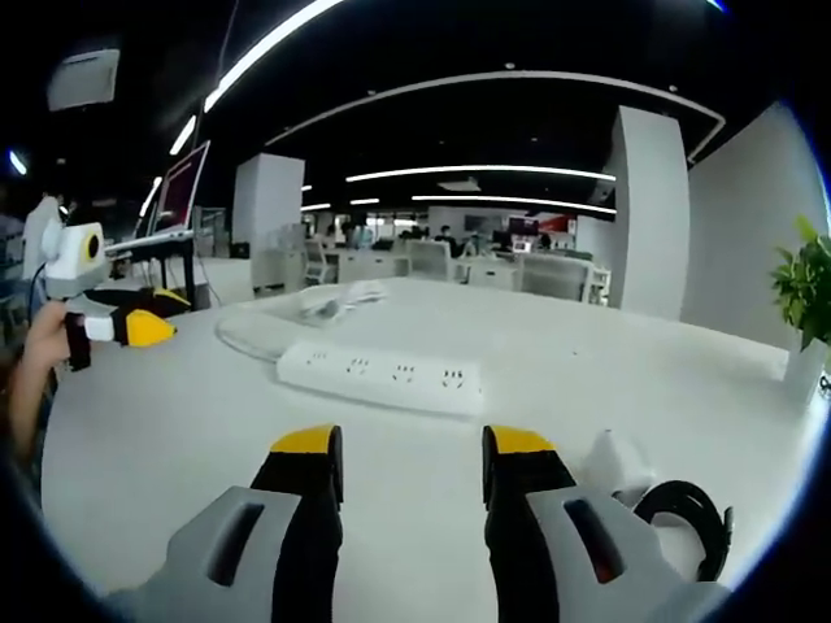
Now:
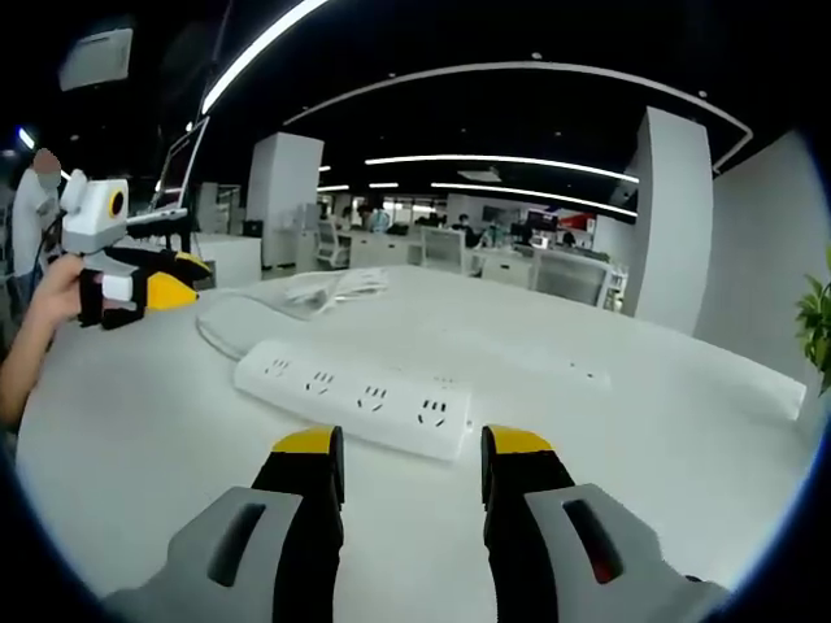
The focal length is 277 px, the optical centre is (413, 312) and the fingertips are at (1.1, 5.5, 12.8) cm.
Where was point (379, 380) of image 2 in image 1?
[406, 360]
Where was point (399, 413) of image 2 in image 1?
[426, 381]
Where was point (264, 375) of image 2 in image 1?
[307, 366]
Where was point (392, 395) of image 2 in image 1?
[419, 370]
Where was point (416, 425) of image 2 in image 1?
[440, 388]
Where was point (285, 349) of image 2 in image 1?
[317, 347]
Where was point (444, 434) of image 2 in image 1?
[463, 394]
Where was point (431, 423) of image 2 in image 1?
[453, 386]
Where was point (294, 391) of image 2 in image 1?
[336, 375]
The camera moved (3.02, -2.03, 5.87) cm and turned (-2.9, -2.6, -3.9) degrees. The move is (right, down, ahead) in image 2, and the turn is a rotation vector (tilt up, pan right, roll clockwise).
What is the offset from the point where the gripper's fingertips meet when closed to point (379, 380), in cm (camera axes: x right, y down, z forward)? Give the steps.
In image 1: (406, 360)
Lens distortion: small
Without the rotation = (406, 360) rotated by (2.9, 2.6, 3.9) degrees = (416, 346)
Shift in x = 416 - 379 = 37 px
Pixels from centre = 416 - 413 = 3 px
Depth = (focal length * move right - pixels from centre * move ahead) / shift = (277 * 3.02 - 3 * 5.87) / 37 = (836.54 - 17.61) / 37 = 818.93 / 37 = 22.1 cm
Right of the camera ~ -2.7 cm
Down from the camera ~ 5.7 cm
Offset = (right, down, depth) - fingertips = (-2.7, 5.7, 22.1) - (1.1, 5.5, 12.8) = (-3.8, 0.2, 9.3) cm
If I closed now, would that point be between the fingertips? no
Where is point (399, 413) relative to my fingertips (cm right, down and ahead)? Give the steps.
In image 1: (426, 381)
Lens distortion: small
Without the rotation = (426, 381) rotated by (2.9, 2.6, 3.9) degrees = (434, 368)
Shift in y = 368 - 413 = -45 px
Pixels from centre = 368 - 312 = 56 px
Depth = (focal length * move down - pixels from centre * move ahead) / shift = (277 * (-2.03) - 56 * 5.87) / (-45) = (-562.31 - 328.72) / (-45) = -891.03 / (-45) = 19.8 cm
Right of the camera ~ -1.0 cm
Down from the camera ~ 7.6 cm
Offset = (right, down, depth) - fingertips = (-1.0, 7.6, 19.8) - (1.1, 5.5, 12.8) = (-2.1, 2.1, 7.0) cm
If I closed now, would that point be between the fingertips? no
